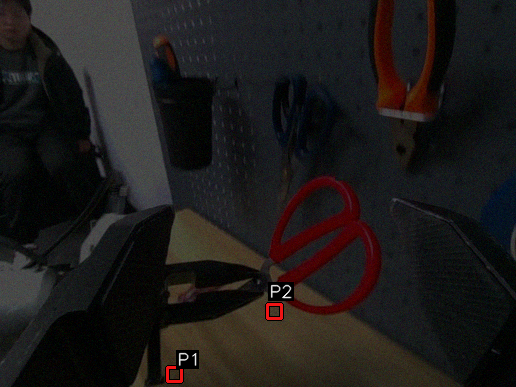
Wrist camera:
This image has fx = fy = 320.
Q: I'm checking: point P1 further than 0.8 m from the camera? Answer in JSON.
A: {"result": false}
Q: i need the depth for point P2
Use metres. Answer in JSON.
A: {"result_m": 0.418}
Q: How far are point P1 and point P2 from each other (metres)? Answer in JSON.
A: {"result_m": 0.141}
